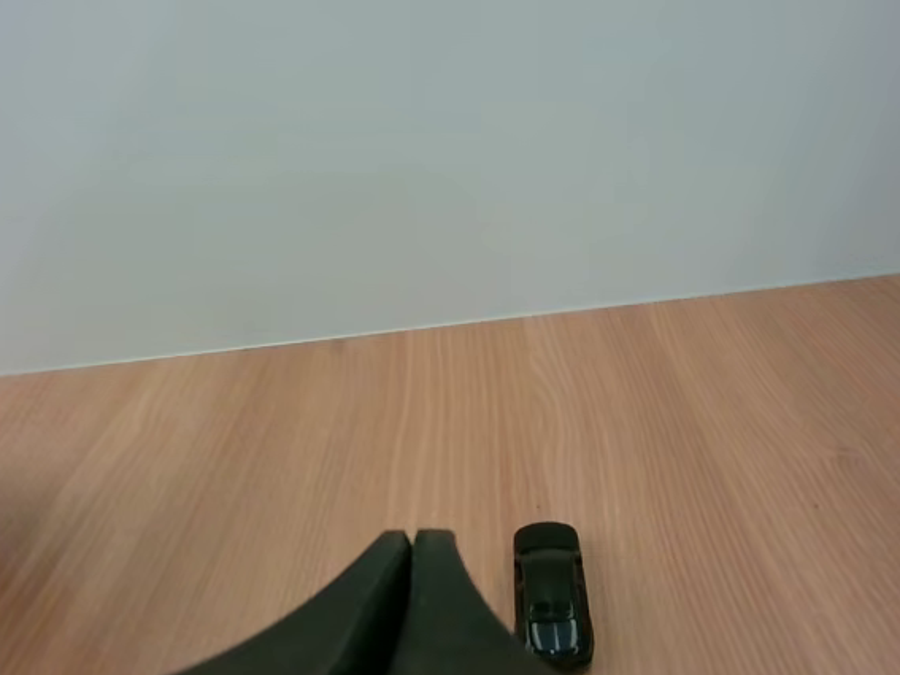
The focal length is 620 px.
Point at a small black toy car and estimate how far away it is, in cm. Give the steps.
Location: (553, 596)
Edges: (514, 603), (586, 592)
Size in pixels = √((586 - 514)² + (603 - 592)²) = 73 px
Physical size ≈ 2.8 cm
Depth = focal length · physical size / size in pixels = 620 · 2.8 / 73 = 23.8 cm
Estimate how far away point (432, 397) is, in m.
0.371
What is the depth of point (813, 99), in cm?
35.4
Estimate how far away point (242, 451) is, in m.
0.350
